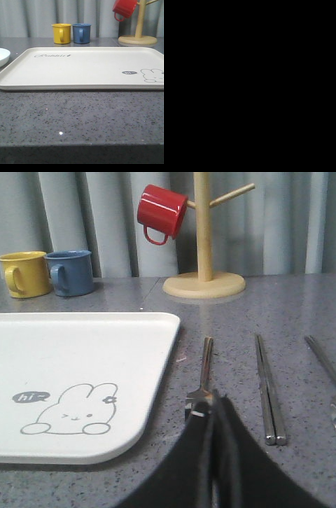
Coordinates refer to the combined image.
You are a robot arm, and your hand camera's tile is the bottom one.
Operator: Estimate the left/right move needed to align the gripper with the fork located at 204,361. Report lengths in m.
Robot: Best guess: 0.008 meters to the left.
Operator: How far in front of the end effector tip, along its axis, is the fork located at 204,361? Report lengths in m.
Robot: Around 0.226 meters forward.
